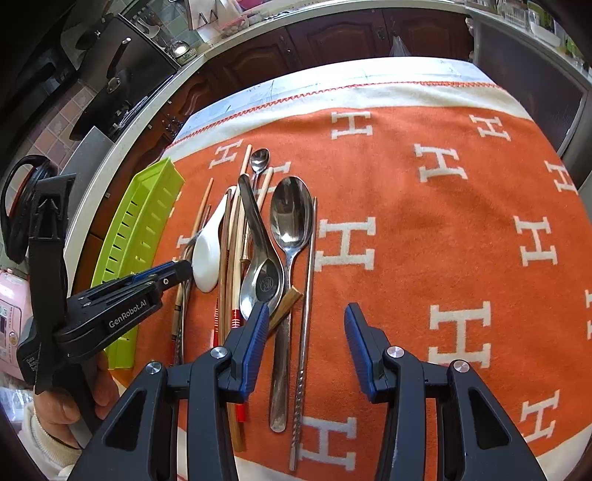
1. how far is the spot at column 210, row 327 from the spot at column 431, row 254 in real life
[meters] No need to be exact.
In the real scene, the spot at column 431, row 254 and the spot at column 210, row 327 are separated by 0.19 m, point to point.
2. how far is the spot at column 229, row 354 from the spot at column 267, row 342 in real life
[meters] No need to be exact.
In the real scene, the spot at column 267, row 342 and the spot at column 229, row 354 are separated by 0.09 m, point to point.
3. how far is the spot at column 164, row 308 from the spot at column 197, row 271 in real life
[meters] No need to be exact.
In the real scene, the spot at column 197, row 271 and the spot at column 164, row 308 are separated by 0.07 m, point to point.
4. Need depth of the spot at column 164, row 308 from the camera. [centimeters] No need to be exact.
Measured from the camera, the spot at column 164, row 308 is 21 cm away.
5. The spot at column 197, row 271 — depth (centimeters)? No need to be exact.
Relative to the camera, the spot at column 197, row 271 sits at a depth of 20 cm.
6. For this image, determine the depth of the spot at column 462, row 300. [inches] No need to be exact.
The spot at column 462, row 300 sits 5 in from the camera.
